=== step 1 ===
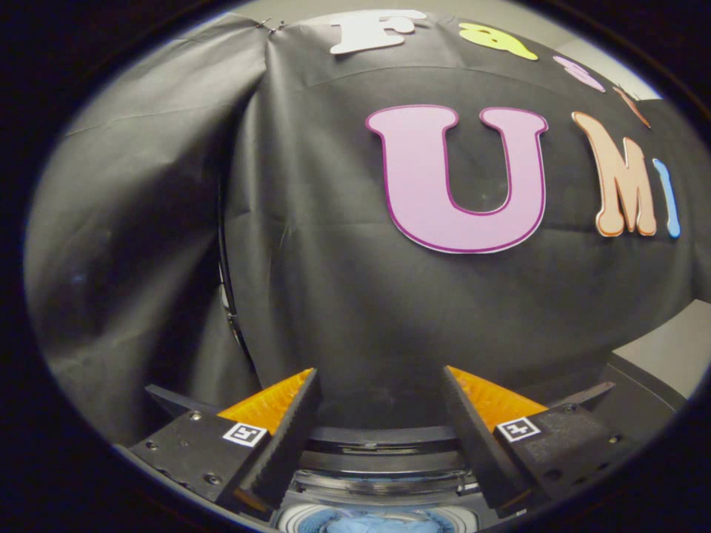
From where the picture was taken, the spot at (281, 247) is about 0.336 metres away.
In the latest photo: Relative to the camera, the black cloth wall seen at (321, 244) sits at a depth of 0.333 metres.
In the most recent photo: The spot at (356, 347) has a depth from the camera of 0.340 metres.
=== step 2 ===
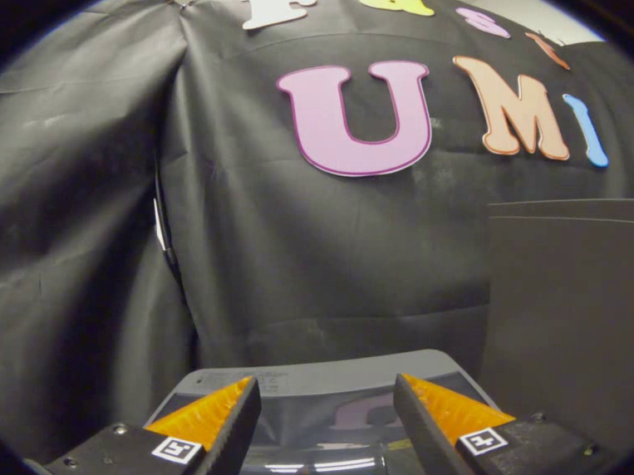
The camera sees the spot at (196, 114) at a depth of 0.369 metres.
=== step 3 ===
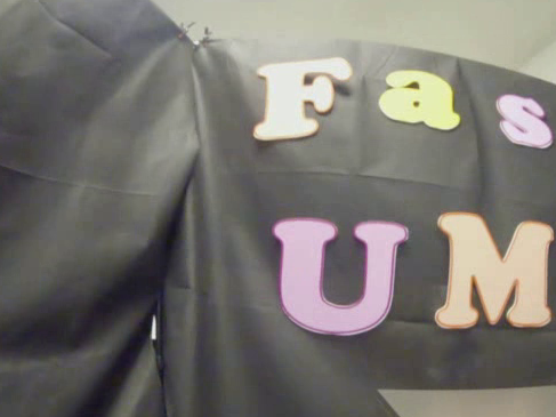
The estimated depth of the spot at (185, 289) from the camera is 0.637 metres.
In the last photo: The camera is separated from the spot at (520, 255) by 0.645 metres.
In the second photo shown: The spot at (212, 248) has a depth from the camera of 0.367 metres.
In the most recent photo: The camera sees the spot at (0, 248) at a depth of 0.393 metres.
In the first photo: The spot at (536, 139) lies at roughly 0.252 metres from the camera.
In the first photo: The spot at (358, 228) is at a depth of 0.325 metres.
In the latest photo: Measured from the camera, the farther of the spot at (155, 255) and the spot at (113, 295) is the spot at (155, 255).
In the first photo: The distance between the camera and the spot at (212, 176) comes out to 0.307 metres.
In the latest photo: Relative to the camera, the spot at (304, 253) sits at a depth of 0.655 metres.
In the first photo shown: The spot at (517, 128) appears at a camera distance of 0.256 metres.
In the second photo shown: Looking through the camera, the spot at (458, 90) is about 0.384 metres away.
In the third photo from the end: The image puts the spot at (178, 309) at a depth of 0.269 metres.
